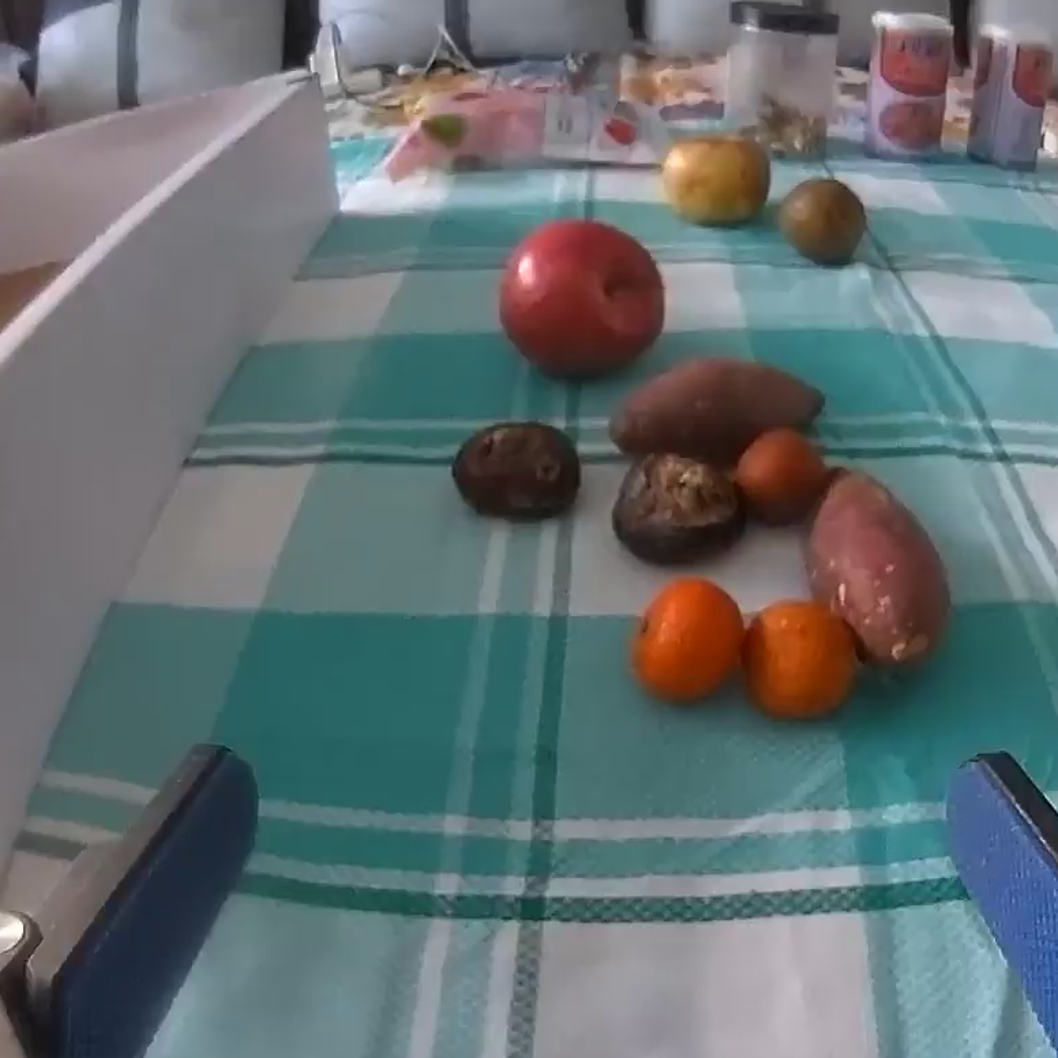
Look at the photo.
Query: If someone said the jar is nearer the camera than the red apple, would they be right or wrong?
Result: Wrong
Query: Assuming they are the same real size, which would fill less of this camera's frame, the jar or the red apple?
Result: The jar
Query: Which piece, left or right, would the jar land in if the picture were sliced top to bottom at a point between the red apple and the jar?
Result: Right
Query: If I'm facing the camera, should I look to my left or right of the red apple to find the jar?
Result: Left
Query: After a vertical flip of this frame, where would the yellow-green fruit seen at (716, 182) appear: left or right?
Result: Right
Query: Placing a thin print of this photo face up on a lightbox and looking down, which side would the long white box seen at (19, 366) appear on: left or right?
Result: Left
